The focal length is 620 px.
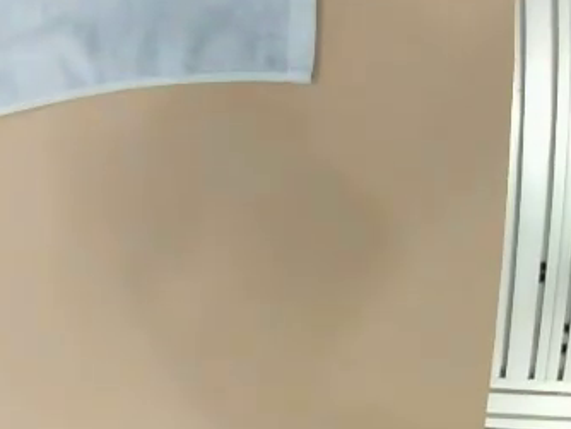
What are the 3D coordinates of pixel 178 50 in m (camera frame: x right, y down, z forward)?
(-0.081, -0.125, 0.456)

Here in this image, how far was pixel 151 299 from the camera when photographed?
0.509 m

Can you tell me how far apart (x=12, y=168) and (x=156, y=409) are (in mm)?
252

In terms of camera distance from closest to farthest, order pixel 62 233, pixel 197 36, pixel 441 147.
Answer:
pixel 441 147, pixel 197 36, pixel 62 233

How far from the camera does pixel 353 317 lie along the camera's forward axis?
0.465m

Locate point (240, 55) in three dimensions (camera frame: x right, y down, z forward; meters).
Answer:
(-0.034, -0.116, 0.445)

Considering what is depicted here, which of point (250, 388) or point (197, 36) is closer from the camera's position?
point (197, 36)

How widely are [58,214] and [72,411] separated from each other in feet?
0.645

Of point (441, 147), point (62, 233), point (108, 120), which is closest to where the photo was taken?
point (441, 147)

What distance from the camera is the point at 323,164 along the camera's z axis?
446 mm

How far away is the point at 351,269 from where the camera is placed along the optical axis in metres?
0.457

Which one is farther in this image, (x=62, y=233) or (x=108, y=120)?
(x=62, y=233)

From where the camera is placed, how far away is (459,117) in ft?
1.355

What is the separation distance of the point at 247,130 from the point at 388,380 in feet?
0.724

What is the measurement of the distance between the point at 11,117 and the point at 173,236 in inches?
7.35

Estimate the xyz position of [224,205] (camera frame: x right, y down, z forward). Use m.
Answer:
(-0.046, -0.007, 0.473)

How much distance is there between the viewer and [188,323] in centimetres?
50.4

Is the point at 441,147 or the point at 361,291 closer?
the point at 441,147

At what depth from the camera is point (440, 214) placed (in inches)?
16.96

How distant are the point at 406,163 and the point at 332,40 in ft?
0.332

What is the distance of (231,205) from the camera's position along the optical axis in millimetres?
472

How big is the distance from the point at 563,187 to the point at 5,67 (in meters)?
0.512

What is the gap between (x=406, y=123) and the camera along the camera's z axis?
42.4cm
